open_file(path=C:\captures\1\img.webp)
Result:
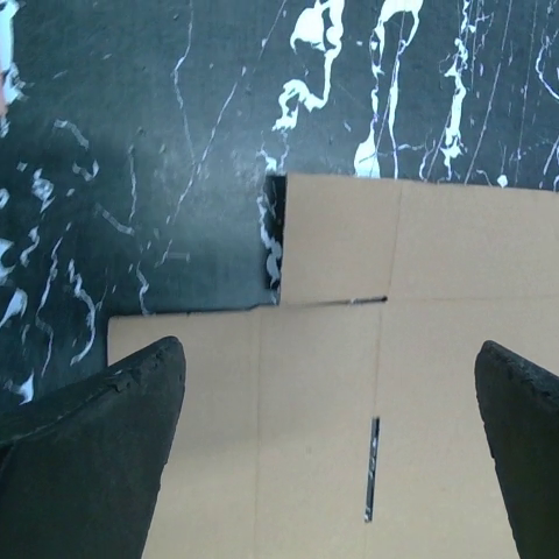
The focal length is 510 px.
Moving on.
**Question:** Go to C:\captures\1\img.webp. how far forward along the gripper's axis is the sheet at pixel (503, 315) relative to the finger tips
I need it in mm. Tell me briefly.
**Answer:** 83 mm ahead.

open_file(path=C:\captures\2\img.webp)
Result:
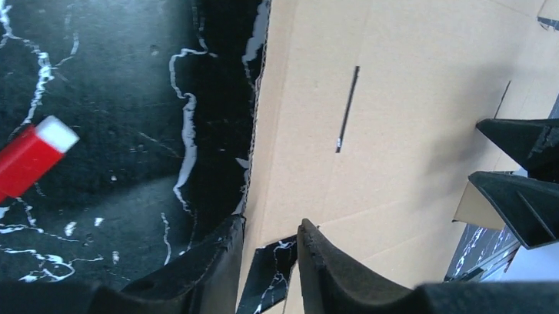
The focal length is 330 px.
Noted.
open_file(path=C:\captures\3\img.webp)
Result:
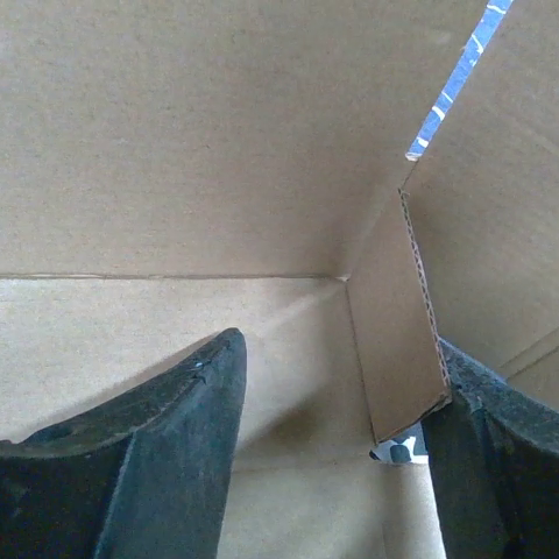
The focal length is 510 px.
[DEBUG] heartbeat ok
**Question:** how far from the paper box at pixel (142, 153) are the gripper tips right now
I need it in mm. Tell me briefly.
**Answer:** My estimate: 73 mm.

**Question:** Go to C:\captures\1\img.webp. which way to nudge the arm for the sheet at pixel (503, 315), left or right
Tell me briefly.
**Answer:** The answer is right.

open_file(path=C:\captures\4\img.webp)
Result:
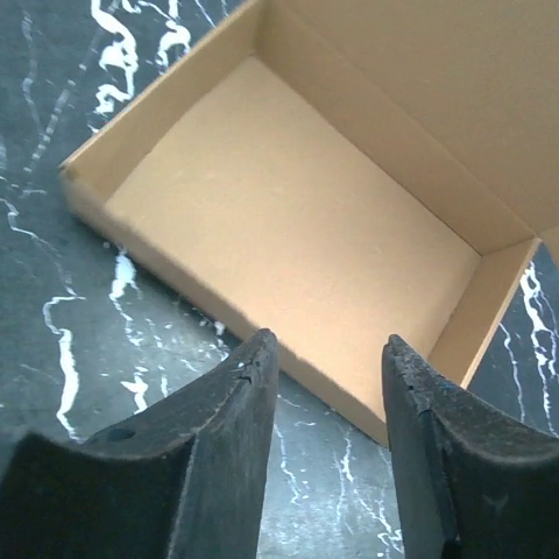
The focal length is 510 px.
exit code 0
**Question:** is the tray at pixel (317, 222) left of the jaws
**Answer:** Yes.

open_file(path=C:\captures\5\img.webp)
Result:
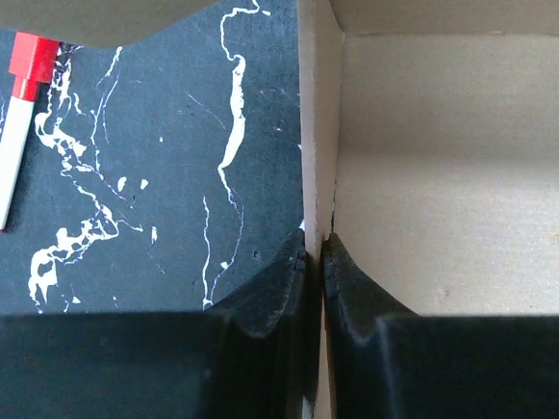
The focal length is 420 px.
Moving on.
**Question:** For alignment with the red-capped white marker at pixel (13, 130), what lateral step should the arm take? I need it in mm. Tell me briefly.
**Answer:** It comes to 144 mm left.

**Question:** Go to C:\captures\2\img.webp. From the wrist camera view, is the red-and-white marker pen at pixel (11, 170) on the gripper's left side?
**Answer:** Yes.

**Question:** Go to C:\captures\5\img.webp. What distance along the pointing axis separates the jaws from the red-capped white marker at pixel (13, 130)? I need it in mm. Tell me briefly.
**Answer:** 65 mm along the approach axis.

